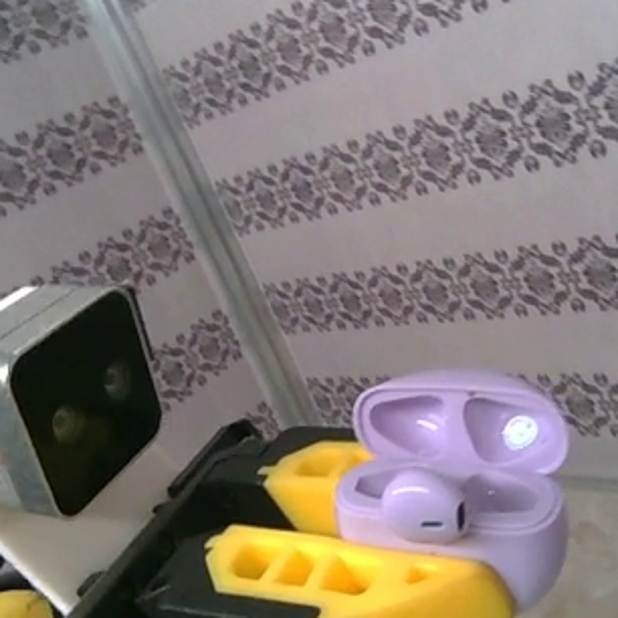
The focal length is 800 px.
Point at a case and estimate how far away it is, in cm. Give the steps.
Pixel: (483, 513)
Opposite edges: (367, 461), (563, 502)
Span in the image = sqrt((563 - 367)^2 + (502 - 461)^2) = 200 px
Physical span ≈ 4.4 cm
Depth = focal length * physical span / span in the image = 800 * 4.4 / 200 = 17.6 cm
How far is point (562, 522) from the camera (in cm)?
15.9
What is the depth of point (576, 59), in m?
0.598
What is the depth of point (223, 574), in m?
0.167
